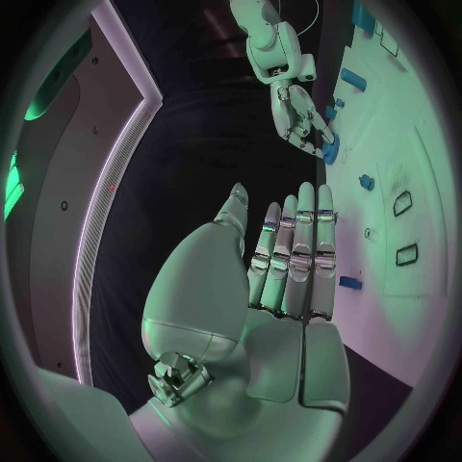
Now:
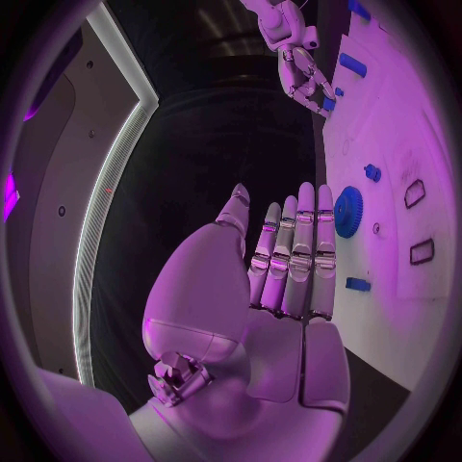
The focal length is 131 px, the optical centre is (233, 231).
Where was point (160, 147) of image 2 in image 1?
[163, 146]
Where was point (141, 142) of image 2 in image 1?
[145, 141]
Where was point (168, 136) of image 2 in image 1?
[172, 135]
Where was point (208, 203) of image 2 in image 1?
[210, 203]
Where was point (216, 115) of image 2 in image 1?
[219, 117]
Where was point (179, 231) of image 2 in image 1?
[181, 230]
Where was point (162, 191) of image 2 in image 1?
[164, 189]
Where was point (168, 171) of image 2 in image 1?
[171, 170]
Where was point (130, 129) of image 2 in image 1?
[133, 127]
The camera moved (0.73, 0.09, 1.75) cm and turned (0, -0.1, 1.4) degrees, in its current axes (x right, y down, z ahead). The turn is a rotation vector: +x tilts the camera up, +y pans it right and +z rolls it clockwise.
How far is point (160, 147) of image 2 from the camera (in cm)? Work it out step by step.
Match in image 1: (163, 146)
Lens distortion: too large to triangulate
Estimated depth ≈ 87.5 cm
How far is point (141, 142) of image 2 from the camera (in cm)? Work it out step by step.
Match in image 1: (145, 141)
Lens distortion: too large to triangulate
Estimated depth ≈ 97.7 cm
